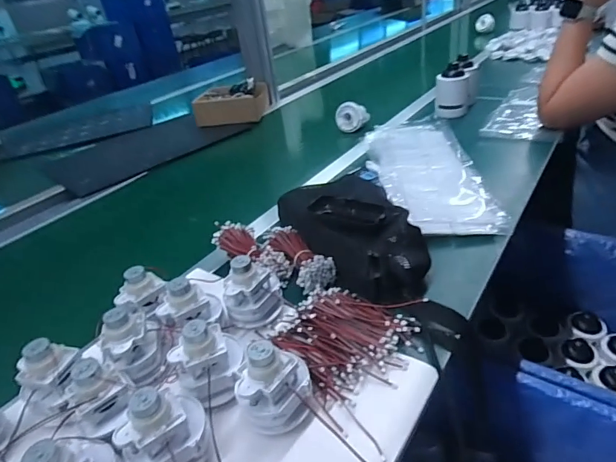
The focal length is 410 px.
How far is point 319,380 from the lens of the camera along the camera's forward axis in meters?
0.42

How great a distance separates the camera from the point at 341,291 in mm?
533

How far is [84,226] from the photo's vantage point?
0.92 m

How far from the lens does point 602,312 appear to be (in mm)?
883

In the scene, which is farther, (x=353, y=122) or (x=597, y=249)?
(x=353, y=122)

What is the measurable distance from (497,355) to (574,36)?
68.3 cm

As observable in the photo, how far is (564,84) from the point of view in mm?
833

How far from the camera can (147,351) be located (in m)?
0.45

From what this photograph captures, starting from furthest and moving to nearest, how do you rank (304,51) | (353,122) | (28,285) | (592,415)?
1. (304,51)
2. (353,122)
3. (28,285)
4. (592,415)

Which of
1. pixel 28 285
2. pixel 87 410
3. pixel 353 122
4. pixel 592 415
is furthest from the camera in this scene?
pixel 353 122

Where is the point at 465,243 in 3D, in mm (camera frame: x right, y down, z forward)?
(236, 19, 615)

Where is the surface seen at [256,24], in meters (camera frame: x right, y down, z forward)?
(-0.165, -0.655, 1.303)

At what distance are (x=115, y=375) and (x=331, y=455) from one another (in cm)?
21.5

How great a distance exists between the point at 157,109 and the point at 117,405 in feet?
4.65

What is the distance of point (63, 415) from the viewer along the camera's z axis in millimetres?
370

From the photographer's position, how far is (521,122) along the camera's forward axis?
956 mm

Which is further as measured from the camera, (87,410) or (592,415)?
(592,415)

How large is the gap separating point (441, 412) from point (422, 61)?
2326 mm

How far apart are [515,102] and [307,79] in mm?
861

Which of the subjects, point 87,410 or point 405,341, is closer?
point 87,410

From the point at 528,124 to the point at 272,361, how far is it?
2.821 feet

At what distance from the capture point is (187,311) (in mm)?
464

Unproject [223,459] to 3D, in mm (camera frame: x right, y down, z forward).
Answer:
(-76, 205, 368)
